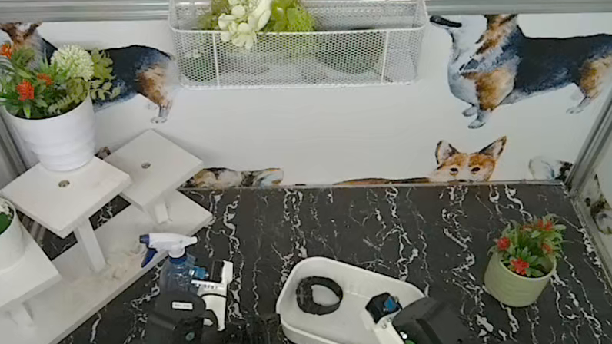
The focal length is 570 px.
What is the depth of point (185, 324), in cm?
63.6
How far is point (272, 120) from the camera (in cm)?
115.0
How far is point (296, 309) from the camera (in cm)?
104.5
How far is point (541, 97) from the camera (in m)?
1.123
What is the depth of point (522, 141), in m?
1.218
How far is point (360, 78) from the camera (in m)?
0.927
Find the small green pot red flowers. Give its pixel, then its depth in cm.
(520, 263), 98.0 cm
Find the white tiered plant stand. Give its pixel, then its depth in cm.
(95, 214), 91.3 cm
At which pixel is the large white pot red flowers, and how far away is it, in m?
(48, 100), 0.853 m
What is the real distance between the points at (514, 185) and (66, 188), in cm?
92.0
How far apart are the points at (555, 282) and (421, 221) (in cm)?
27.6
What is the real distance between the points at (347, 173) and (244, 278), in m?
0.352
